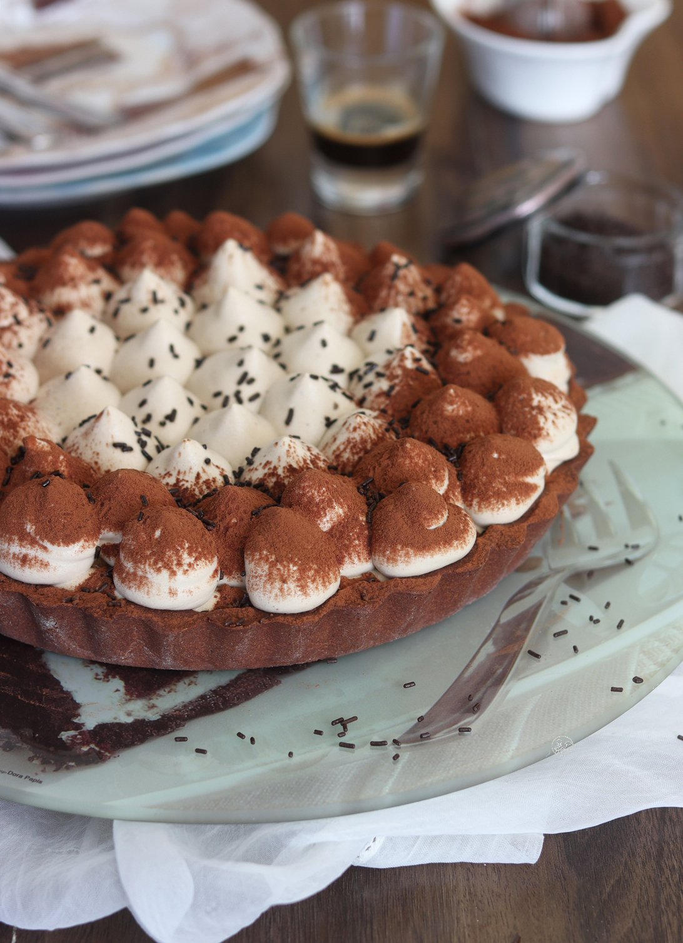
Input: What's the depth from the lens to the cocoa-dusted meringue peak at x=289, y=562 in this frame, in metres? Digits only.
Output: 0.455
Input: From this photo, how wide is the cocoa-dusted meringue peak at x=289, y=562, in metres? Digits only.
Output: 0.031
